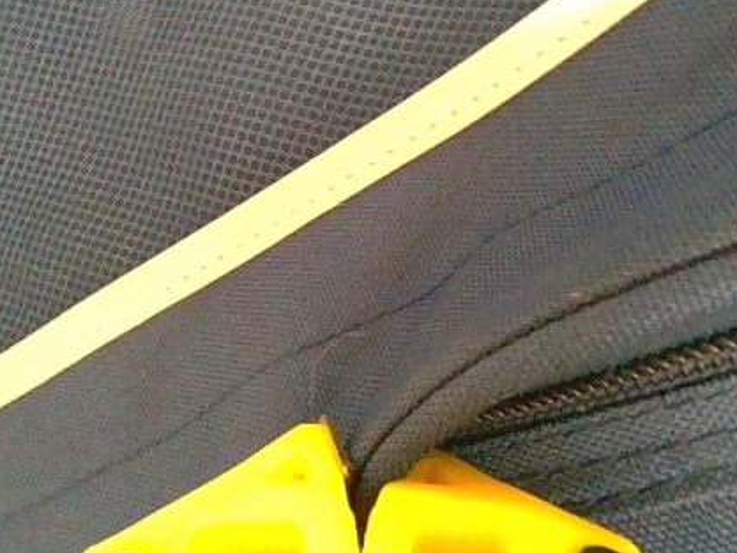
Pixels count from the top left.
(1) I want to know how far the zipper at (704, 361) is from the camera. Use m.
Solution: Approximately 0.076 m.
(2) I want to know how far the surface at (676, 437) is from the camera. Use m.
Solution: Approximately 0.080 m.
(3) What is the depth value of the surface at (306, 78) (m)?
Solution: Approximately 0.107 m.
